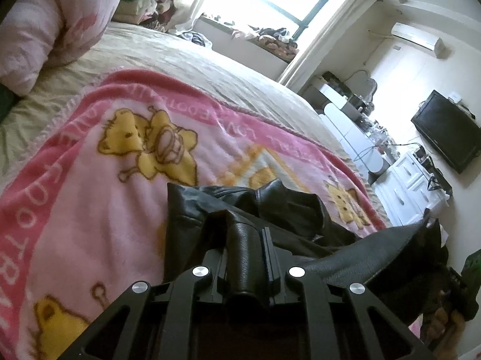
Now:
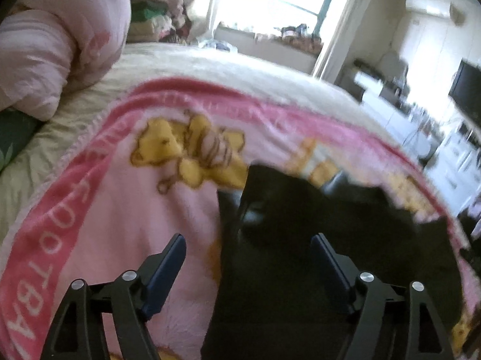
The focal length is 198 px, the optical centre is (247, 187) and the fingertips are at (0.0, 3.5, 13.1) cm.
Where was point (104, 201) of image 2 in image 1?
[73, 184]
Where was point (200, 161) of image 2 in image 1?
[156, 157]
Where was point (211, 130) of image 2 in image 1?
[169, 128]
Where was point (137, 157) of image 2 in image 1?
[103, 146]
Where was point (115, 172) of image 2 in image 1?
[84, 158]
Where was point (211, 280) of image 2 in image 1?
[157, 256]
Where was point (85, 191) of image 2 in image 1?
[58, 173]
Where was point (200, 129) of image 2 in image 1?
[160, 125]
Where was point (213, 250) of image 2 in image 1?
[160, 233]
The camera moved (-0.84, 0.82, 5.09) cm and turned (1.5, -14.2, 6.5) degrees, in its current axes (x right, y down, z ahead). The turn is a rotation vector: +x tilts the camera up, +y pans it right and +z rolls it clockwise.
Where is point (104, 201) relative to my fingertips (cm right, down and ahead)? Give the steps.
Match in image 1: (73, 184)
Lens distortion: too large to triangulate
Estimated depth ≈ 19.3 cm
Right of the camera ≈ -17.3 cm
Down from the camera ≈ 1.7 cm
Offset = (right, down, depth) - fingertips = (-17.3, 1.7, 19.3) - (0.0, 3.5, 13.1) = (-17.3, -1.8, 6.2) cm
Between the fingers? no
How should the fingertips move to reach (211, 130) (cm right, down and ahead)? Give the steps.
Match in image 1: (169, 128)
Lens distortion: too large to triangulate
Estimated depth ≈ 33.5 cm
Right of the camera ≈ -6.4 cm
Down from the camera ≈ -9.9 cm
Offset = (right, down, depth) - fingertips = (-6.4, -9.9, 33.5) - (0.0, 3.5, 13.1) = (-6.4, -13.4, 20.4) cm
Between the fingers? no
